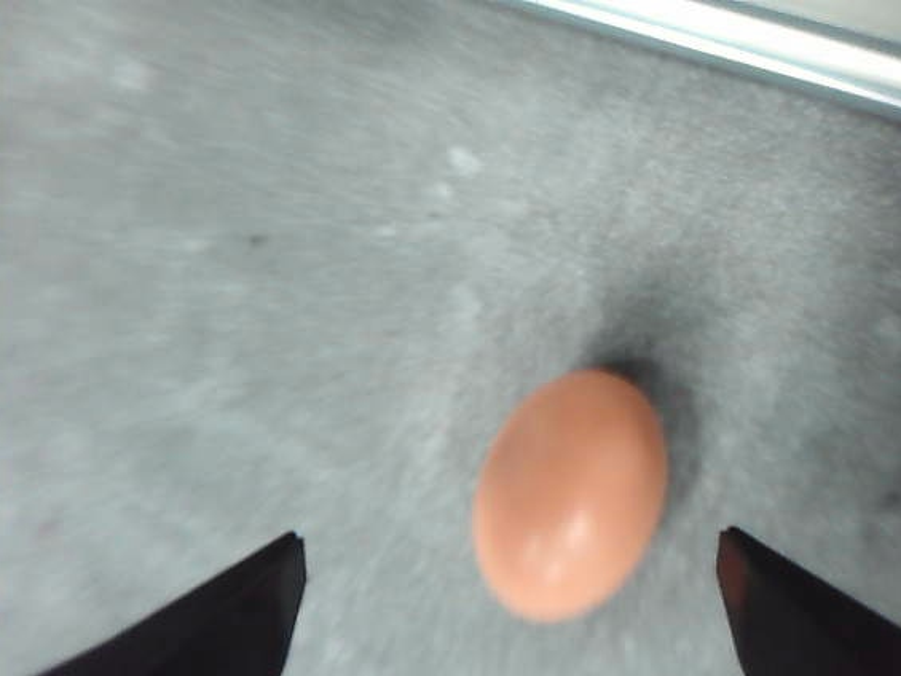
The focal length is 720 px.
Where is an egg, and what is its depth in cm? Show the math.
Location: (573, 496)
Opposite edges: (512, 611), (627, 380)
Apparent span = sqrt((627 - 512)**2 + (611 - 380)**2) = 258 px
Actual span ~ 6.0 cm
Depth = focal length * actual span / apparent span = 720 * 6.0 / 258 = 16.7 cm
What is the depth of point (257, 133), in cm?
23.1
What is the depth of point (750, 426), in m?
0.19
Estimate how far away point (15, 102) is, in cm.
25.5
